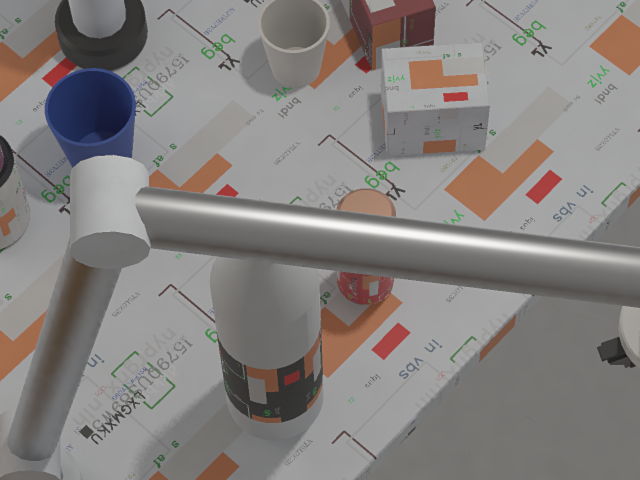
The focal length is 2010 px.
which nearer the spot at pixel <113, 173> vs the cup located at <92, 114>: The spot at pixel <113, 173>.
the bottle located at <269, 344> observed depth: 1.6 m.
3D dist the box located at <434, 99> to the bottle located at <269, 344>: 0.4 m.
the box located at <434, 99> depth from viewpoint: 1.9 m.
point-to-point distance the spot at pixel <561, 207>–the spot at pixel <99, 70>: 0.5 m.
